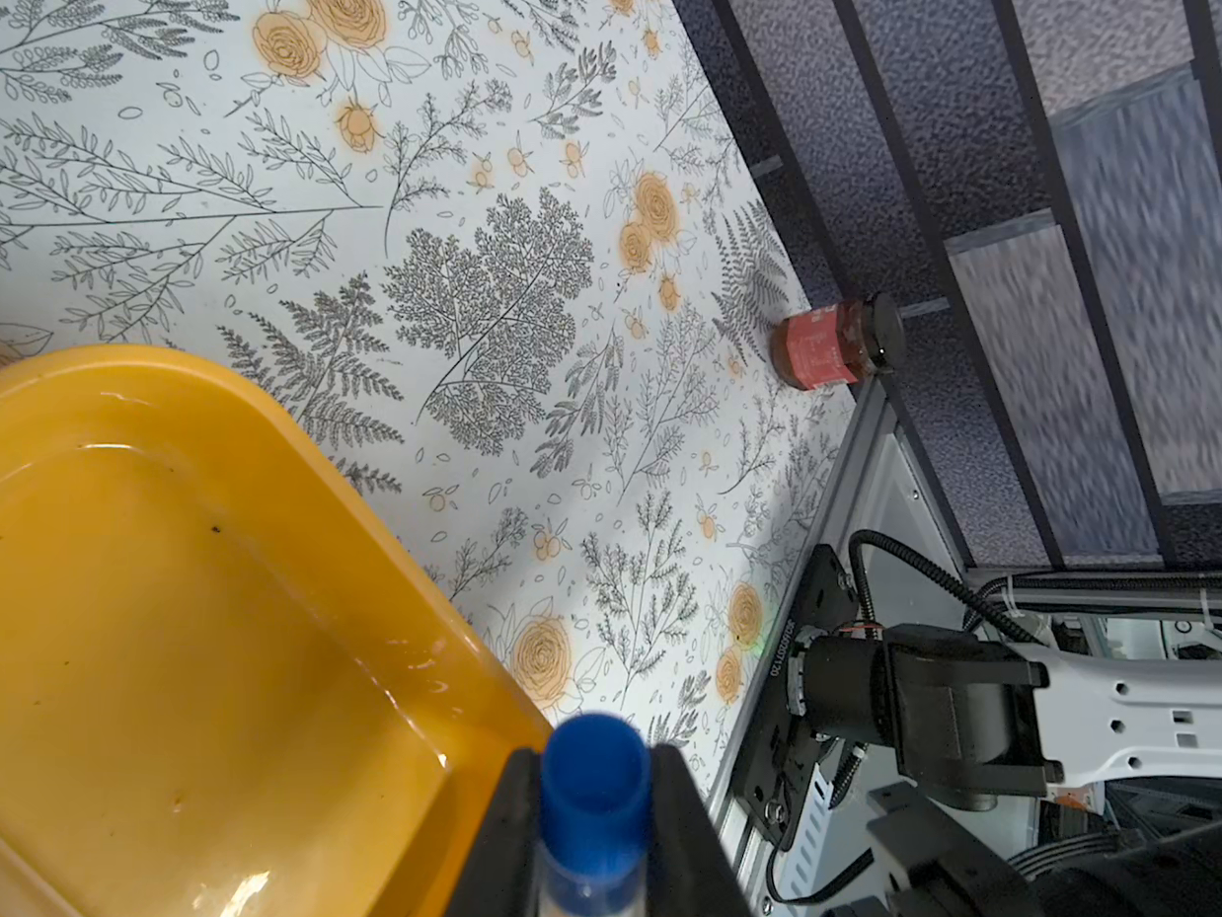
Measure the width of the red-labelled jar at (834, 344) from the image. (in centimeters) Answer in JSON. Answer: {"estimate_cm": 5.4}
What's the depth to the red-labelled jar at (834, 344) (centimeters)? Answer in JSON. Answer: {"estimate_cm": 47.9}
